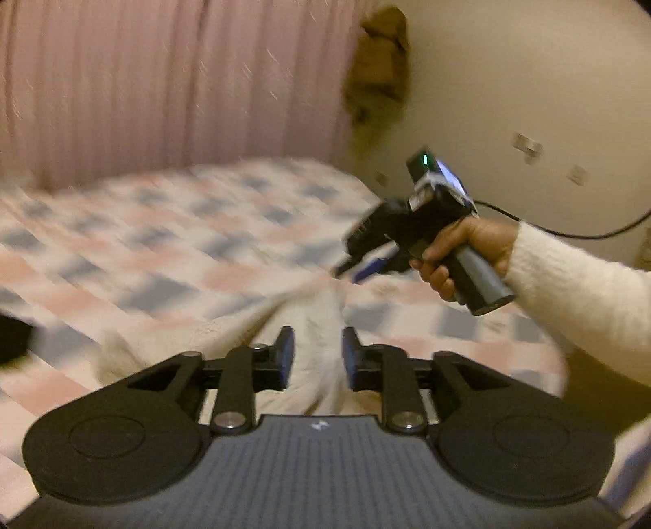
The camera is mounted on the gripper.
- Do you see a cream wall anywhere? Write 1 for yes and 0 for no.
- 1
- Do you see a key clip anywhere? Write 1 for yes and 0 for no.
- 0
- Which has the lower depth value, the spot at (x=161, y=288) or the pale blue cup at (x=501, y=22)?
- Not found
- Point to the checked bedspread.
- (x=134, y=244)
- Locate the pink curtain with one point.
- (x=163, y=81)
